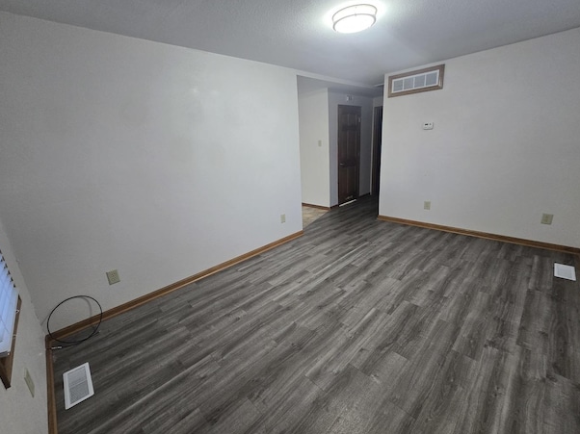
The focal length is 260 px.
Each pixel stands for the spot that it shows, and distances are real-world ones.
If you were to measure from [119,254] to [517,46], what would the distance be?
465 centimetres

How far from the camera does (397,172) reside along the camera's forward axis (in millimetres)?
4149

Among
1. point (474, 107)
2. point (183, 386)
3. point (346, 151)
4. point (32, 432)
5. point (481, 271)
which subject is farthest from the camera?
point (346, 151)

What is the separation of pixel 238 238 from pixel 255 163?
0.95m

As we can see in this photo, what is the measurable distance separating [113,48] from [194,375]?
252 centimetres

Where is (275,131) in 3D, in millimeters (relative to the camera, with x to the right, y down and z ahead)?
(-197, -1109, 3290)

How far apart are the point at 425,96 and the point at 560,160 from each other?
5.55 ft

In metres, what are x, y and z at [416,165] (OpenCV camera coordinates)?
(1.92, -0.79, 3.92)

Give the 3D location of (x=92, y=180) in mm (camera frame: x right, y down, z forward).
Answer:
(-1596, -296, 2026)

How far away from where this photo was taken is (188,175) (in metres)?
2.57

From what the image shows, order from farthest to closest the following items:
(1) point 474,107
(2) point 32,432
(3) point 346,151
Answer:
1. (3) point 346,151
2. (1) point 474,107
3. (2) point 32,432

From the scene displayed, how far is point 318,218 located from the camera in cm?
475

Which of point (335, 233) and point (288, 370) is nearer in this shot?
point (288, 370)

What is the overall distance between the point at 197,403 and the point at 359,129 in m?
5.48

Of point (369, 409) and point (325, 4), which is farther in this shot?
point (325, 4)

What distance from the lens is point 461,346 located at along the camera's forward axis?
1.78 meters

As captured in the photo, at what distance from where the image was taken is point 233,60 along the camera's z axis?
2.74 metres

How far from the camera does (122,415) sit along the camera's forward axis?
144 centimetres

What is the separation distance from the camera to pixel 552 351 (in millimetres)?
1706

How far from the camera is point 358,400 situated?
1452 mm

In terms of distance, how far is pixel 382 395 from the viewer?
4.84ft

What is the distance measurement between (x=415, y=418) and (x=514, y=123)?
11.1 feet

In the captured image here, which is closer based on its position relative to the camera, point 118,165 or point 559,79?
point 118,165
